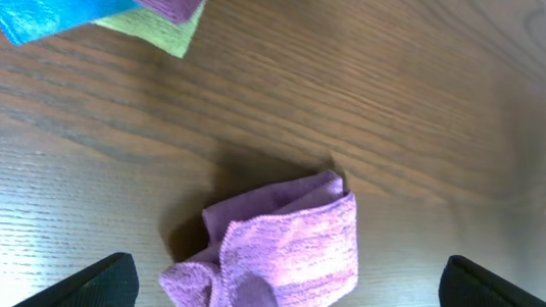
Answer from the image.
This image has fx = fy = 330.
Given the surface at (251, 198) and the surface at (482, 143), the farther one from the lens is the surface at (482, 143).
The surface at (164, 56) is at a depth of 23 centimetres.
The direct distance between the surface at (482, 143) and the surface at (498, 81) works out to 8 centimetres.
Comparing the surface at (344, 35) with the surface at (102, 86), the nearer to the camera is the surface at (102, 86).
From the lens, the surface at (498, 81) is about 42 centimetres away.
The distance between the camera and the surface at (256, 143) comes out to 28 centimetres.
